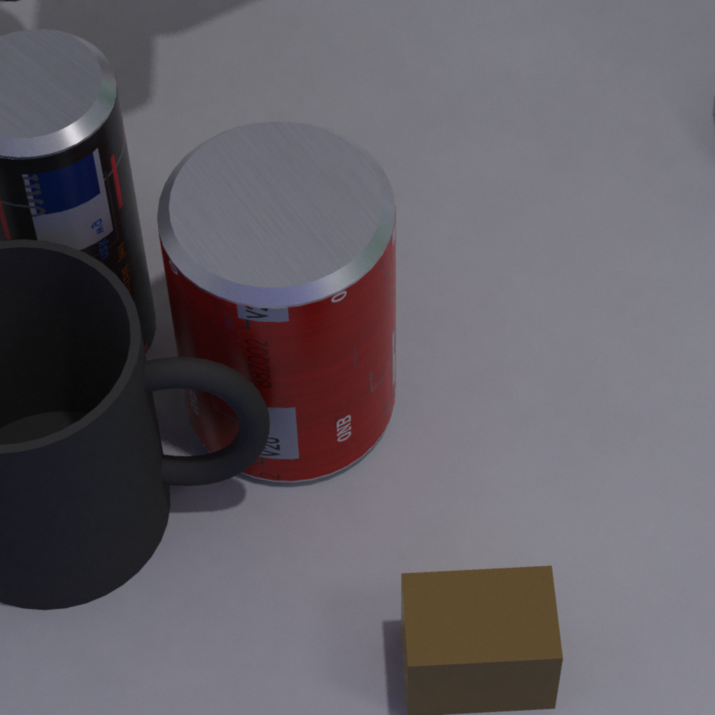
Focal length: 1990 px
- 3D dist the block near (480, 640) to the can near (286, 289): 12.3 cm
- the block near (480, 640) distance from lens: 61.0 cm
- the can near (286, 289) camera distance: 59.6 cm
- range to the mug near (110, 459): 60.6 cm
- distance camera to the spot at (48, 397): 69.1 cm
